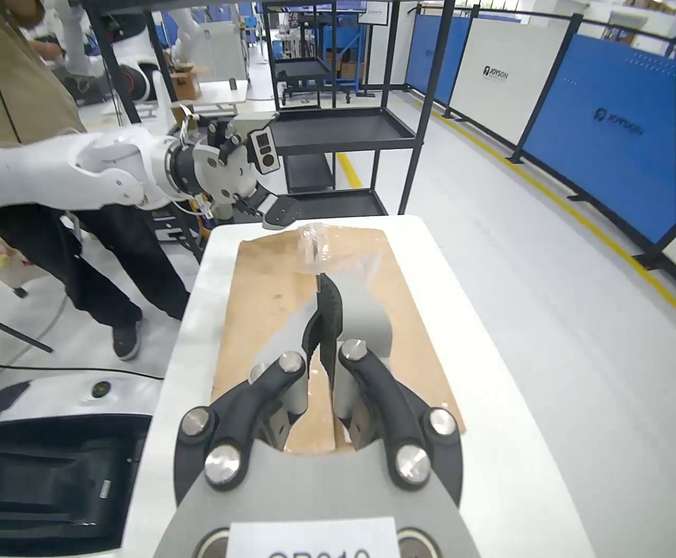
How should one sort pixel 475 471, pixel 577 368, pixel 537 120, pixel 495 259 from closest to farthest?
pixel 475 471
pixel 577 368
pixel 495 259
pixel 537 120

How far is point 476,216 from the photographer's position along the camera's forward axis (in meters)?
1.687

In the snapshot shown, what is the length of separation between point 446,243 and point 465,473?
1341 mm

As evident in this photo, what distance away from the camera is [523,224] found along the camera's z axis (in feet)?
5.459

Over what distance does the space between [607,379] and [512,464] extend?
116.3 centimetres

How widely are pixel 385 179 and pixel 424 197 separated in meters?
0.319

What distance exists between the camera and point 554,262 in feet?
4.738

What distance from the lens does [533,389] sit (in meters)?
0.987

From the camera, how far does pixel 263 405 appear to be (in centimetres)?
7.5

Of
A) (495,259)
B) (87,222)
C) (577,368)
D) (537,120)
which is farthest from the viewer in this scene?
(537,120)

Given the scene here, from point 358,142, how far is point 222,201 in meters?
0.530

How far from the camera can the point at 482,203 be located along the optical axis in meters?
1.799

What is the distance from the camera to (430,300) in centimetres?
52.9

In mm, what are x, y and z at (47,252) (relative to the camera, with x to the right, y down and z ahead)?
(-794, -76, 666)

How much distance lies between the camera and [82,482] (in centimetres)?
53.0

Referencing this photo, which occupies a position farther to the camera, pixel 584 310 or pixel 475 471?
pixel 584 310

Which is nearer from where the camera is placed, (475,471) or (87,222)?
(475,471)

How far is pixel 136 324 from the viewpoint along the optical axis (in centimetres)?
101.7

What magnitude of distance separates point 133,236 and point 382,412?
0.967 meters

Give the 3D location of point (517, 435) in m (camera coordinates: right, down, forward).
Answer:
(0.271, 0.228, 0.362)

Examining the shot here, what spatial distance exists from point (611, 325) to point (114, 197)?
192.4 centimetres

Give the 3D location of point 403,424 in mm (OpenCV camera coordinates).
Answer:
(19, 38, 67)

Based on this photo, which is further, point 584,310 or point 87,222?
point 584,310
